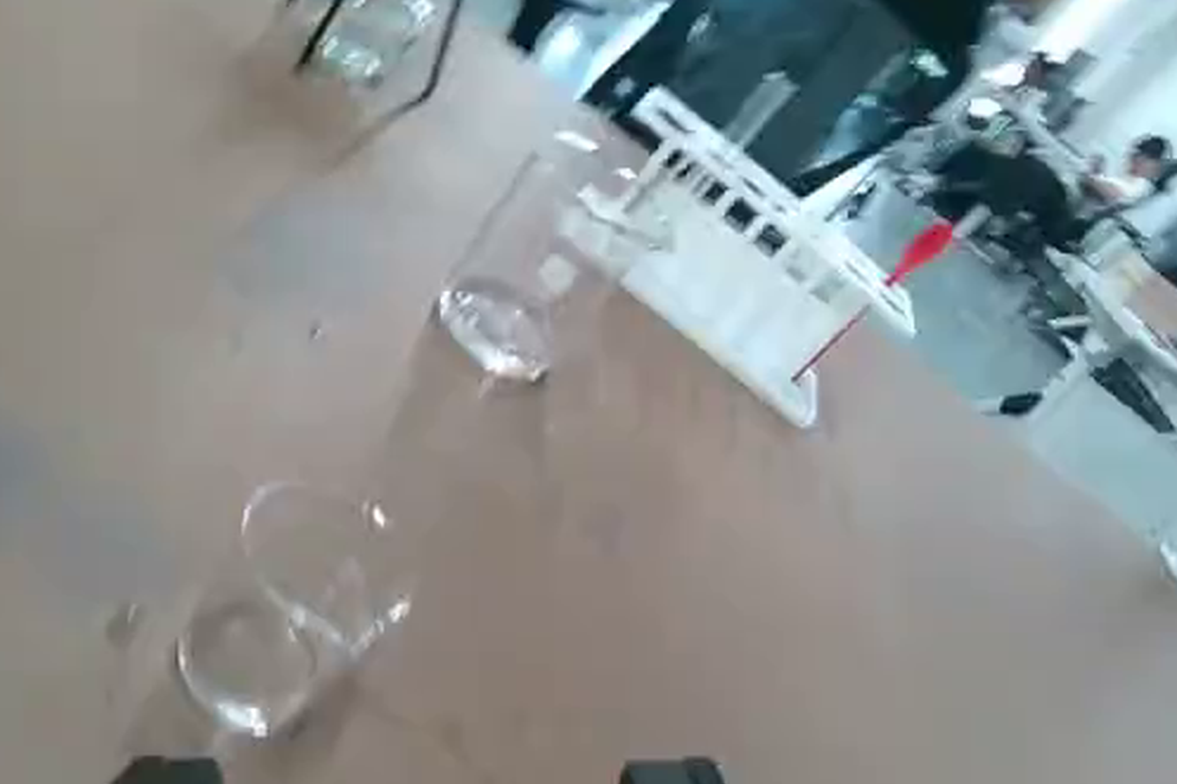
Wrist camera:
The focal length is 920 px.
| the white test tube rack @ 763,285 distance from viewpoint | 60.1 cm. |
